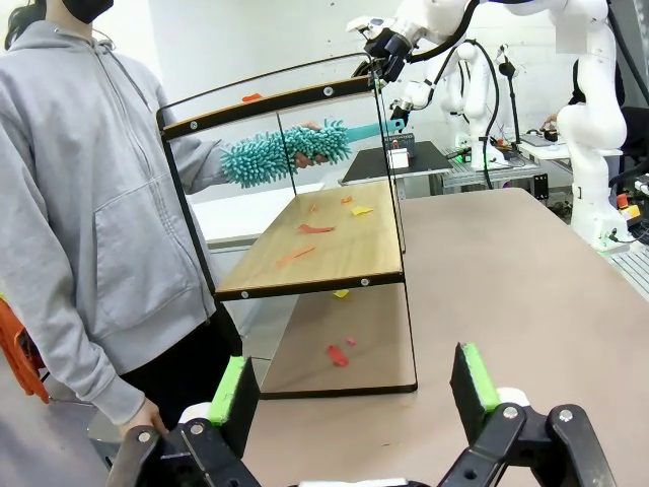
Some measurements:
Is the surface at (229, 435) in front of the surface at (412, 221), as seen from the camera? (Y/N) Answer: Y.
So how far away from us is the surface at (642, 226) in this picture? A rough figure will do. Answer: 84 cm.
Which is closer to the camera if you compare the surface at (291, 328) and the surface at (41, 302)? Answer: The surface at (41, 302).
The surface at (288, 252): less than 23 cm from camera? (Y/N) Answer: N.
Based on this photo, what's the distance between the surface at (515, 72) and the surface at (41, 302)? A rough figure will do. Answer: 251 cm.
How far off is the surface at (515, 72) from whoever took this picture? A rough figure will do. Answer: 193 cm.
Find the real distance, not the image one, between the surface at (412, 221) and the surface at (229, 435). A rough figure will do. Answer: 86 cm.
